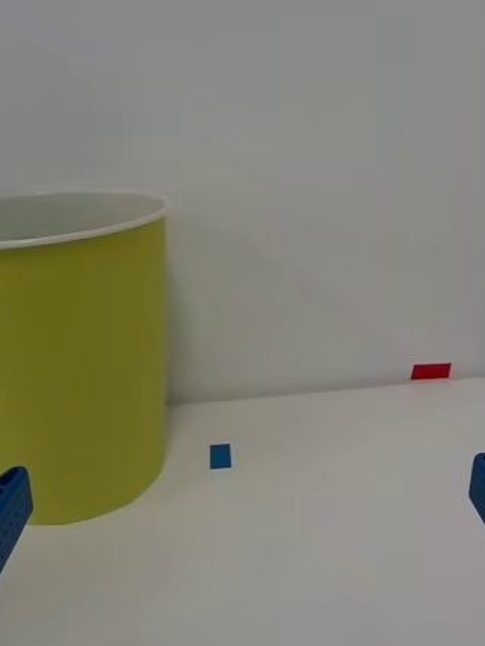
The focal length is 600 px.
Would you say the point at (476, 441) is behind the light green bin near (50, 350), depth-wise, from the camera's view? Reply YES or NO.
=> YES
Guess how far the point at (151, 92) is from the lens. (in millimeters) No need to be exact. Number only.
=> 518
the depth at the point at (469, 192) (millimeters)? No need to be exact. Number only.
=> 578
In terms of distance from the camera, by what margin does the point at (370, 100) exceed the point at (210, 541) (millimeters)? No need to be exact. Number only.
=> 93
Estimate depth: the point at (435, 602). (in millimeters) No need to be exact. Number only.
=> 380
Estimate the camera's range to the point at (440, 372). (in millimeters) No need to be exact. Number only.
=> 661
Estimate, in the real 3D scene, the distance from the point at (435, 602) to the light green bin near (50, 350). (in millimeters) No need to be exact. Number only.
=> 301
The point at (476, 441) to the point at (440, 372), how far (millimeters)? No need to be exact. Number only.
=> 127
